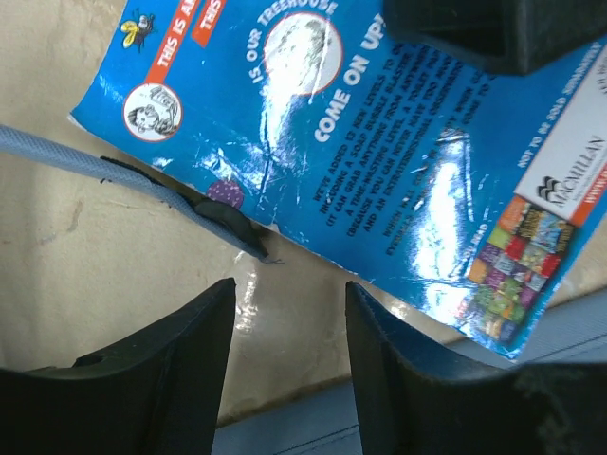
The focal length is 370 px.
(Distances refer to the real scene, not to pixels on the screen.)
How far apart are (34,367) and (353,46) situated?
0.224 meters

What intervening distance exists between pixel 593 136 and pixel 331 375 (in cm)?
14.9

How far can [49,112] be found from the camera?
0.563ft

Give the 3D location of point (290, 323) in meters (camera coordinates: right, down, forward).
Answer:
(-0.009, 0.045, 0.179)

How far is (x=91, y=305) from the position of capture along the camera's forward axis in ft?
0.612

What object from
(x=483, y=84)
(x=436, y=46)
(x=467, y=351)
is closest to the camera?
(x=436, y=46)

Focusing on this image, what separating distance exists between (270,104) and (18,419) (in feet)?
0.397

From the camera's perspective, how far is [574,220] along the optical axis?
0.453 feet

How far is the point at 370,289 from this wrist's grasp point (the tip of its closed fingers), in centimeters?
4.4

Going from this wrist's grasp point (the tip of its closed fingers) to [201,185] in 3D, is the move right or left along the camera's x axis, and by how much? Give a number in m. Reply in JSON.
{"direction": "left", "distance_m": 0.034}

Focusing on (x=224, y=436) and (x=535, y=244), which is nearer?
(x=535, y=244)

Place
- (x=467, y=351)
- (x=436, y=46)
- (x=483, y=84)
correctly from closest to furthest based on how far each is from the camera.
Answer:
(x=436, y=46), (x=483, y=84), (x=467, y=351)

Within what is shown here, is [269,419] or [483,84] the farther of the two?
[269,419]

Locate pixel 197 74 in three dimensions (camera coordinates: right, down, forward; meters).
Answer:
(-0.042, -0.059, 0.139)

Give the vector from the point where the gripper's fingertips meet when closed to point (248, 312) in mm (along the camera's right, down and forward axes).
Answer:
(-22, 15, 32)

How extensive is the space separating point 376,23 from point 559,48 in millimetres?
87

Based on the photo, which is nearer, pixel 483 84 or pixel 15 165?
pixel 483 84

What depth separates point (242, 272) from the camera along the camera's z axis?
0.177m

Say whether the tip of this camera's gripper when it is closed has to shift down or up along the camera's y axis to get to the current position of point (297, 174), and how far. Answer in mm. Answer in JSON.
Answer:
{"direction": "up", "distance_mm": 46}

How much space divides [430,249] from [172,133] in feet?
0.358

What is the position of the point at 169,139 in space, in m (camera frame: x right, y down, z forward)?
(-0.054, -0.035, 0.142)

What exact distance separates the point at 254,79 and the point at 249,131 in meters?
0.019

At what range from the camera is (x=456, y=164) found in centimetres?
13.9

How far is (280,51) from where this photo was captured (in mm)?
137

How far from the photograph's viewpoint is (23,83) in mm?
171

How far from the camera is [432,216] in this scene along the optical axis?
141 millimetres

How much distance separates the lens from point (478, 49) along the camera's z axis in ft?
0.251
